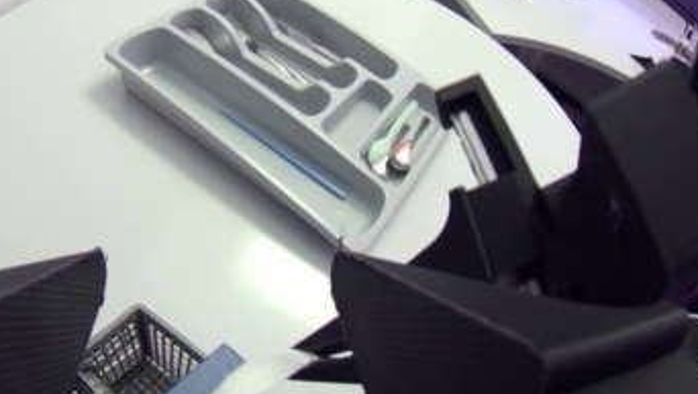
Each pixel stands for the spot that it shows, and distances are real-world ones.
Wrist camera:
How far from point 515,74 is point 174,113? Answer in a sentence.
The distance separating point 174,113 and point 515,74 is roughly 59 cm.
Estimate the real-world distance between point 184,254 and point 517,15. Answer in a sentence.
Point 184,254 and point 517,15 sit about 88 cm from each other.
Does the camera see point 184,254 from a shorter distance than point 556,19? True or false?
True
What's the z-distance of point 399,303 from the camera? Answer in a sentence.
The camera is separated from point 399,303 by 8 cm.
